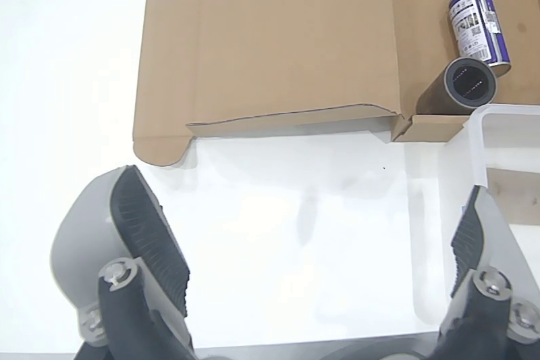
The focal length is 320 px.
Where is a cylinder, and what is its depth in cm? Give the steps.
Location: (462, 83)
Opposite edges: (456, 59), (456, 115)
Apparent size = 115 - 59 = 56 px
Physical size ≈ 5.1 cm
Distance from the camera = focal length × physical size / apparent size = 320 × 5.1 / 56 = 29.1 cm
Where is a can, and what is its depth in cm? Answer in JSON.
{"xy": [476, 23], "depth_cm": 33.0}
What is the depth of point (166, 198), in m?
0.33
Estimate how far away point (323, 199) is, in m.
0.34
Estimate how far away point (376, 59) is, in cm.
29.8
